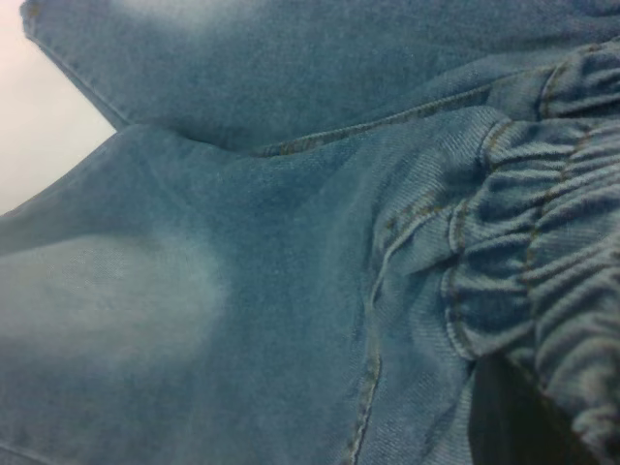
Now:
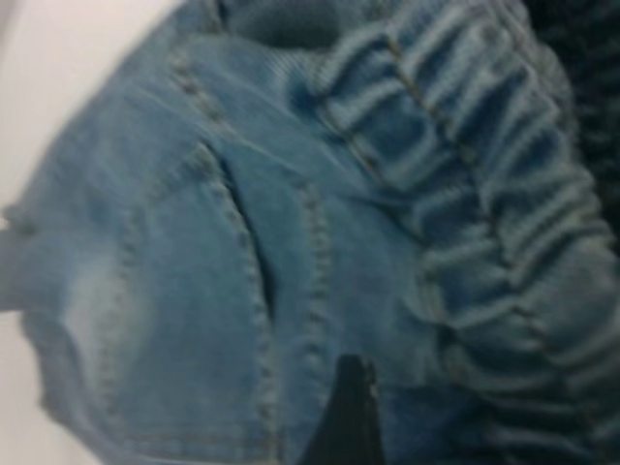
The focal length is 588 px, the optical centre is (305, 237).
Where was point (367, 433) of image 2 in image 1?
on the gripper
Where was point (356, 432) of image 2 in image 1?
on the gripper
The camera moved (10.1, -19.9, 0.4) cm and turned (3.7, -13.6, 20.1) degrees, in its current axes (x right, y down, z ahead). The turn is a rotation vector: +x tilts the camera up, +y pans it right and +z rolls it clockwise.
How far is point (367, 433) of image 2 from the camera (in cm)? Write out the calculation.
Match in image 1: it moves with the camera, so can't triangulate
Depth ≈ 9.4 cm
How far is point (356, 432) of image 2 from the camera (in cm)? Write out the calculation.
Match in image 1: it moves with the camera, so can't triangulate
Depth ≈ 9.3 cm
